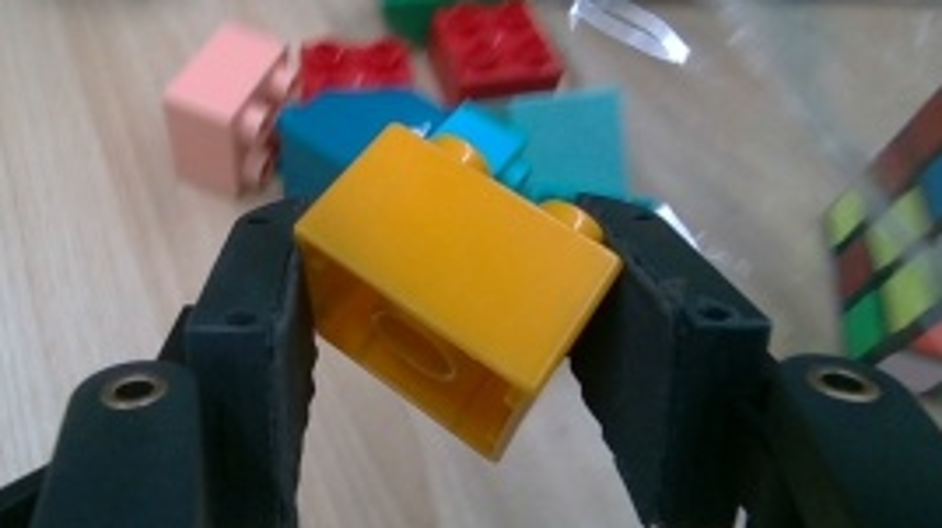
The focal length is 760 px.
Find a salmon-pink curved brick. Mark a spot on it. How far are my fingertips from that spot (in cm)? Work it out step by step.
Where the fingertips would meet: at (440, 247), depth ≈ 11.2 cm
Salmon-pink curved brick: at (229, 92), depth ≈ 18.7 cm
Ahead = object depth − fingertip depth = 18.7 − 11.2 = 7.5 cm
Right of the fingertips ≈ -4.6 cm
Down from the fingertips ≈ -3.4 cm
Distance = √(ahead² + right² + down²) = √(7.5² + (-4.6)² + (-3.4)²) = 9.4 cm
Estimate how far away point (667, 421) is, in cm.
7.3
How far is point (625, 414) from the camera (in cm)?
8.2
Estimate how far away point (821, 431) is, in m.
0.061
